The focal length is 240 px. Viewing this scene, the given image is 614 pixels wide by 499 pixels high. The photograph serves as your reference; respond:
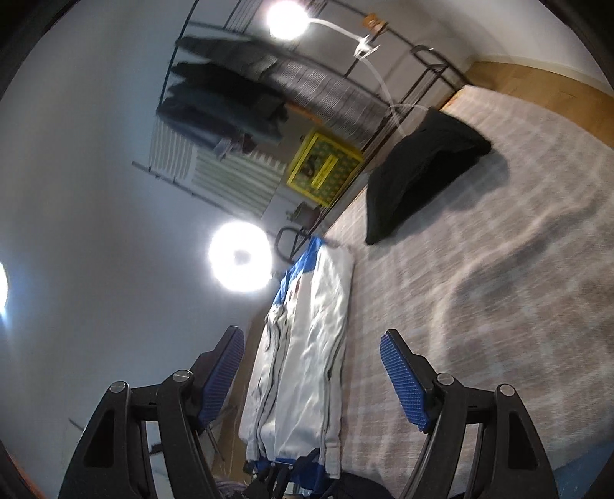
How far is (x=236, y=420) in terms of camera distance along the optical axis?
1792mm

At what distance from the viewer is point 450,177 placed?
0.957 feet

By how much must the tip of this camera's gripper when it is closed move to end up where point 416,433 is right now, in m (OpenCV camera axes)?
(0.105, 0.126, 0.043)

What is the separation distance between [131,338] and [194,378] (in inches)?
122.28

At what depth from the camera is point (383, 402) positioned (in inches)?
9.23

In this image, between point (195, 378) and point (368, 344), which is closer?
point (195, 378)

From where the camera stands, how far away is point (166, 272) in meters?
2.728

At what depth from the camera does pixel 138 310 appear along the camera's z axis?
8.088 feet

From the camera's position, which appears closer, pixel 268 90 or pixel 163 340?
pixel 268 90

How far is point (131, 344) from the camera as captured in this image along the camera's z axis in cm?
216.4

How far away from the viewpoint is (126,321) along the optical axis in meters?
2.283

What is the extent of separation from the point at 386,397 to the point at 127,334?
3.096m

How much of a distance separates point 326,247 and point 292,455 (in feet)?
1.466

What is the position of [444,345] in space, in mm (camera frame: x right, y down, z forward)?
(139, 79, 202)

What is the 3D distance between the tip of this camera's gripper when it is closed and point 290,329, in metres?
0.549

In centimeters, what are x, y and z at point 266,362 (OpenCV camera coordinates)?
(-12.7, 29.0, 67.7)

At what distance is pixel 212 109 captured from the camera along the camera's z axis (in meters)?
0.757

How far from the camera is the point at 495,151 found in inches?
8.77

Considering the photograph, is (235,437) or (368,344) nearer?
(368,344)

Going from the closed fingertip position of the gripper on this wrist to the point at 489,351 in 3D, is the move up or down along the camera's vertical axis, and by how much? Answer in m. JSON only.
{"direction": "down", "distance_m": 0.037}

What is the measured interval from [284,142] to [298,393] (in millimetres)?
1186

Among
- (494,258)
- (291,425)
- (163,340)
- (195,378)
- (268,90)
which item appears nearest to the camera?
(195,378)

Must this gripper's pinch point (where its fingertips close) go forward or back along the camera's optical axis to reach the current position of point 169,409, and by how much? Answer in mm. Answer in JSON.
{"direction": "back", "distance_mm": 75}

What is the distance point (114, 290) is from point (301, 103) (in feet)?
9.774

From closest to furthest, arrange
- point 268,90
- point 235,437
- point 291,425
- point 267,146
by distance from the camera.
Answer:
point 291,425
point 268,90
point 267,146
point 235,437

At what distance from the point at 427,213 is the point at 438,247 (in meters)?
0.075

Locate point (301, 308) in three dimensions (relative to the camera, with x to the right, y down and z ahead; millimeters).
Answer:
(-17, 110, 632)
